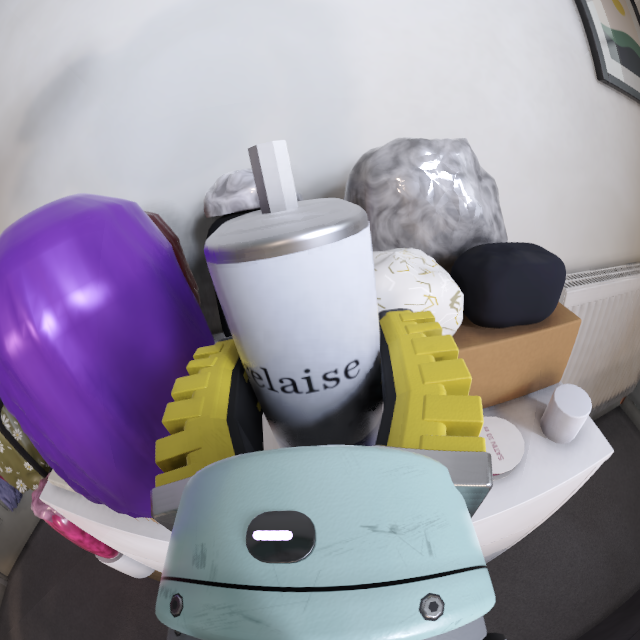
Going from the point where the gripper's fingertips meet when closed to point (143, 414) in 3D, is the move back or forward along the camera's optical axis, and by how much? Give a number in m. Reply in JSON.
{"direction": "forward", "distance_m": 0.045}

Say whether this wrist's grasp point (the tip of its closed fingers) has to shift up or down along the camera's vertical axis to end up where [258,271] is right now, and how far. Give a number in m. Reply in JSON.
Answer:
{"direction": "up", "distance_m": 0.031}

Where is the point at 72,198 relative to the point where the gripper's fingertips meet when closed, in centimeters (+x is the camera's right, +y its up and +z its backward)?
(-17.6, 10.7, -1.8)

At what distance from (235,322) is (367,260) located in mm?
41

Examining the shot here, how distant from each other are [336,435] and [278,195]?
0.08 m

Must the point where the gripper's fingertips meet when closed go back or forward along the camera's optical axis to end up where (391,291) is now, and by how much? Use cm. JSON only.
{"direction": "forward", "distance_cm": 9.8}

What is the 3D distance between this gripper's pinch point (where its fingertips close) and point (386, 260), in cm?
14.7

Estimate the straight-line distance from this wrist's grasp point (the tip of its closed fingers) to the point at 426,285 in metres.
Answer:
0.14

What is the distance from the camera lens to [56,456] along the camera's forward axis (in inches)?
5.06

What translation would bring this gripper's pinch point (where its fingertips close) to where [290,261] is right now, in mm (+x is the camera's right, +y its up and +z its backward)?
(-5, 33, 52)

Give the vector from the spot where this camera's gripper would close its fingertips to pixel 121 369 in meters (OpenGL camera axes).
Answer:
(-0.123, -0.011, -0.029)

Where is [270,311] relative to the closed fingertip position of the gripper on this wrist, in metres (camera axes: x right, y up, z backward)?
(-0.011, 0.022, 0.046)

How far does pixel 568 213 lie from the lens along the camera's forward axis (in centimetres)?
43.9

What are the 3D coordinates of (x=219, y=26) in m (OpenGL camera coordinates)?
(-0.170, 0.497, -0.271)

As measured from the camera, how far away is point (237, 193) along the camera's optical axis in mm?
322

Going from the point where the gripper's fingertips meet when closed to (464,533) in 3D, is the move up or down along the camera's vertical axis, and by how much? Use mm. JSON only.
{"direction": "down", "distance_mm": 16}

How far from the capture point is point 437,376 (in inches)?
2.92

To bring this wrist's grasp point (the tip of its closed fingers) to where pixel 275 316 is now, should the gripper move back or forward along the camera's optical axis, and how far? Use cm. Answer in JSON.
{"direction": "back", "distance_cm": 4.5}

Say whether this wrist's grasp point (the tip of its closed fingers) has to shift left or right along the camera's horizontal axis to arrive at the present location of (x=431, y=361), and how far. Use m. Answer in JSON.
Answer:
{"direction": "right", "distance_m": 0.036}

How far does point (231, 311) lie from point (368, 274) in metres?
0.04
